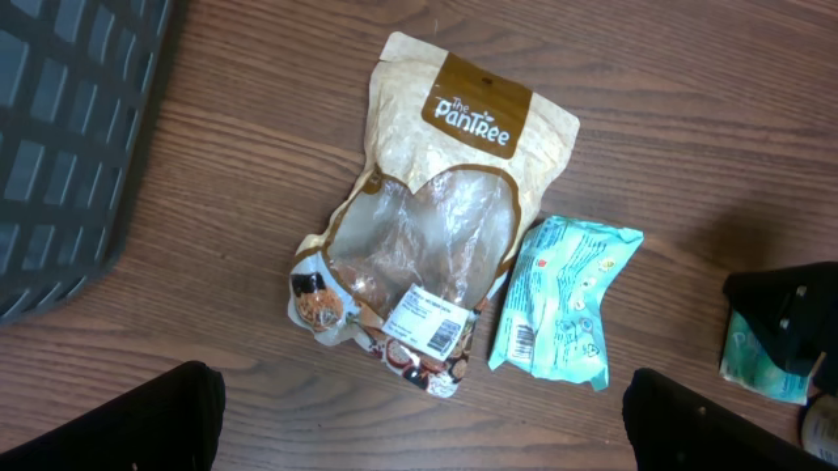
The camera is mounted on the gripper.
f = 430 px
When adding a border on one side to centre the teal packet at (x=578, y=250), which side is left without a border, right or left? Format: JSON
=> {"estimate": "left"}
To list the brown Pantree pouch after the teal packet at (x=578, y=250) when naming things across the image from one edge to the other, which edge, right or left, do you begin at? Format: JSON
=> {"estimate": "right"}
